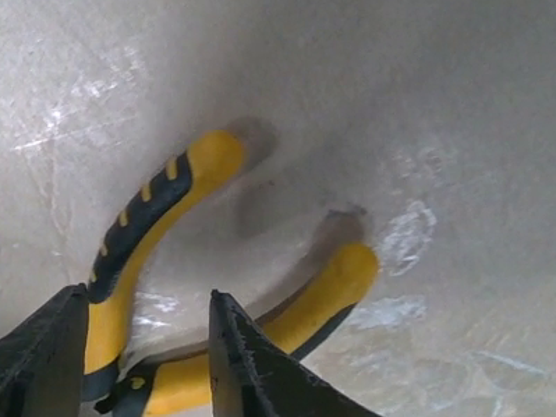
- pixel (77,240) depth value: 16.4 centimeters.
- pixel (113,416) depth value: 17.7 centimeters.
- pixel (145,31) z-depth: 14.0 centimeters.
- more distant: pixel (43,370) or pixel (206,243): Pixel (206,243).
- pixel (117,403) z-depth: 17.5 centimeters.
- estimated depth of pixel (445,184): 15.9 centimeters.
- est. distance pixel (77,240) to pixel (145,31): 6.2 centimeters.
